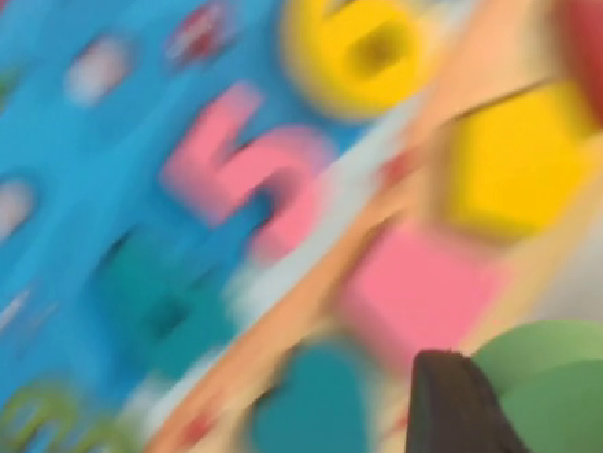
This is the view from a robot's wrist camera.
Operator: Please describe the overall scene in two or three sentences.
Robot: The image is a blurred, close view of a colourful children's puzzle with a blue area holding number pieces, including a pink five and a yellow six. Beside it, a tan area holds solid shapes in yellow, pink and teal. A dark object and a rounded green form occupy the lower right corner.
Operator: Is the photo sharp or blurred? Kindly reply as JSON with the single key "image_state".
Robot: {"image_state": "blurred"}
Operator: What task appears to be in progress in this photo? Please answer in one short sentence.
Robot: A gripper appears to be moving over a children's puzzle of numbers and shapes, possibly to handle its pieces.
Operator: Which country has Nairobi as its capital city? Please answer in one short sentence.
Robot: Nairobi is the capital city of Kenya.
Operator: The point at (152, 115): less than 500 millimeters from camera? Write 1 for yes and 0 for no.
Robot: 1
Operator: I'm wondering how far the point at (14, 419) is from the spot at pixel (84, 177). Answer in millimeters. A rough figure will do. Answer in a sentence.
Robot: The distance is about 66 millimeters.
